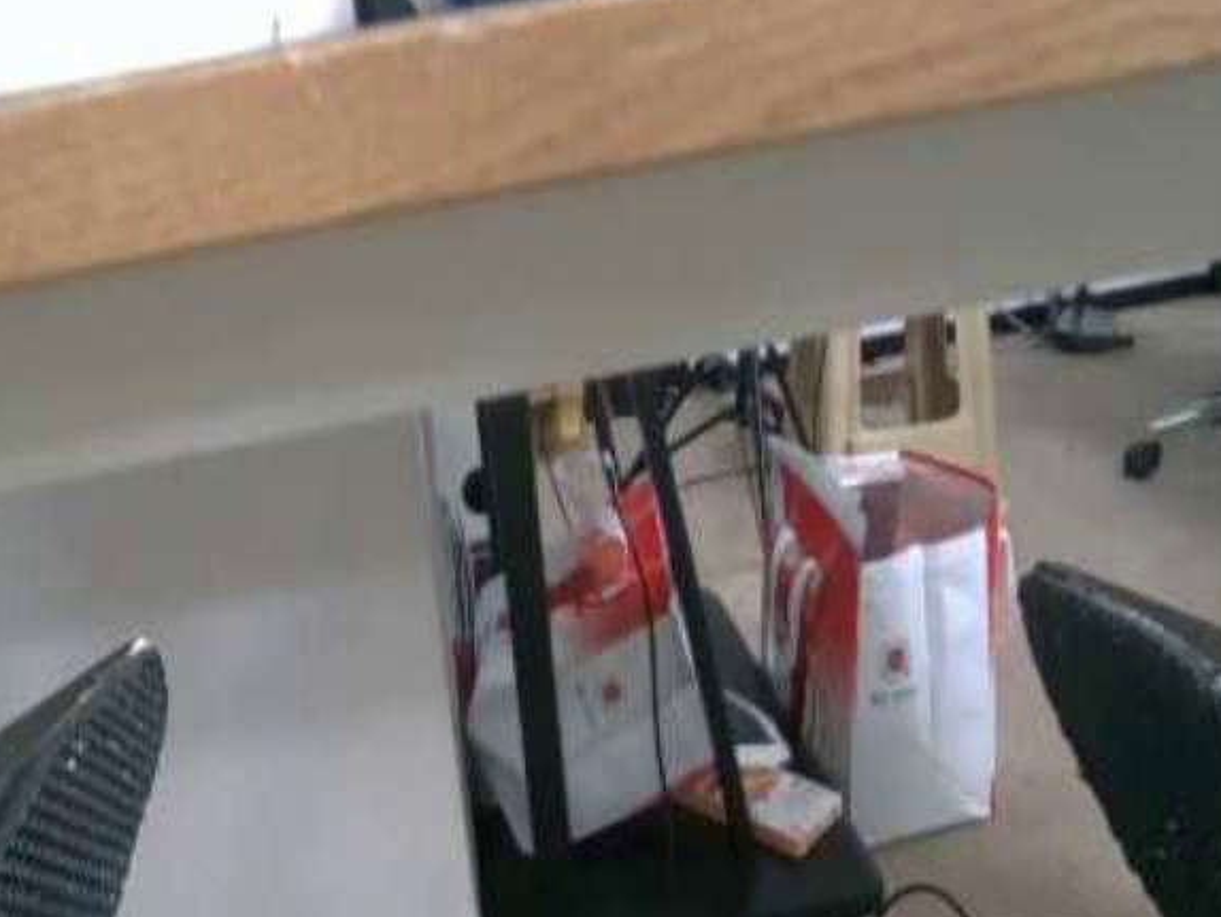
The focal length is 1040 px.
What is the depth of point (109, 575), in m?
0.859
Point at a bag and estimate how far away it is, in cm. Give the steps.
Location: (885, 543)
Edge pixels: (765, 640), (993, 652)
Span in pixels = √((993 − 765)² + (652 − 640)²) = 228 px
Physical span ≈ 27.5 cm
Distance = focal length × physical span ÷ span in pixels = 1040 × 27.5 ÷ 228 = 125.4 cm
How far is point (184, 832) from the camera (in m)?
0.921
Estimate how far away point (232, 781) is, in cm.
91.3
